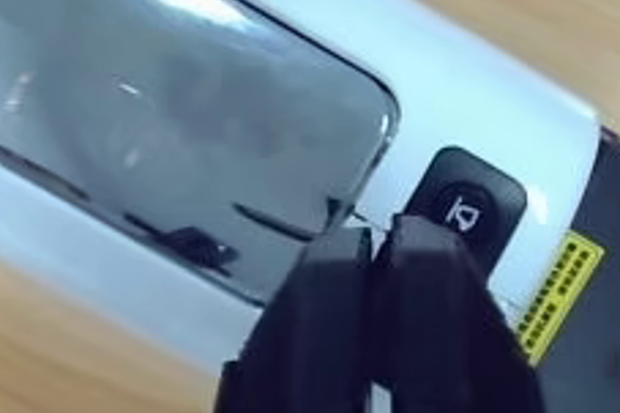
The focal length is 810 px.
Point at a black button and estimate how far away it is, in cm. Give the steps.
Location: (465, 192)
Edges: (425, 178), (513, 233)
Size in pixels = sqrt((513 - 425)^2 + (233 - 178)^2) = 104 px
Physical size: about 2.0 cm
Distance = focal length * physical size / size in pixels = 810 * 2.0 / 104 = 15.6 cm
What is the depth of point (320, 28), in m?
0.157
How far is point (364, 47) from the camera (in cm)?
15.8
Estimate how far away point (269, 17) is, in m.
0.156
